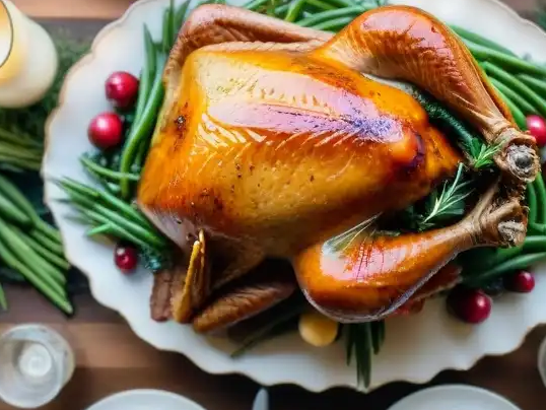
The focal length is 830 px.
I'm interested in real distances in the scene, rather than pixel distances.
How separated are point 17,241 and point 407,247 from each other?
29.0 inches

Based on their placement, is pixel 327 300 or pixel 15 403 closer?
pixel 327 300

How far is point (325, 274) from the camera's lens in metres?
1.18

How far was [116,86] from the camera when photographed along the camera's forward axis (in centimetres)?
140

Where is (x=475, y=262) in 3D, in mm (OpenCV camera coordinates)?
(338, 96, 1364)

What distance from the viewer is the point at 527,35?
139 cm

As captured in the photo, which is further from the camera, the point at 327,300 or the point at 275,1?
the point at 275,1

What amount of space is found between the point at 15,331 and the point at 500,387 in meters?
0.87

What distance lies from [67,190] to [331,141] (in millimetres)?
516

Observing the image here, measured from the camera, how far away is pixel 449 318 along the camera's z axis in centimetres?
141

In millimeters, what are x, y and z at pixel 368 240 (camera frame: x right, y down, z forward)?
(139, 51, 1194)

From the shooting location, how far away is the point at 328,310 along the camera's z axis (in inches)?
46.9

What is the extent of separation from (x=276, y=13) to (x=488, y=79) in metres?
0.42

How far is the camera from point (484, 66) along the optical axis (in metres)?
1.38

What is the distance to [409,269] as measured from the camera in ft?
3.75

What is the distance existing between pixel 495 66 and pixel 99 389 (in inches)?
36.2

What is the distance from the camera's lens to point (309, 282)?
1.19 m

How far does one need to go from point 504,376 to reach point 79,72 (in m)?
0.94

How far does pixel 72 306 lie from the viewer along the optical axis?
1.54m

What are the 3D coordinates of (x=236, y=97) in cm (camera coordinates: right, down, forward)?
(-5, -15, 116)
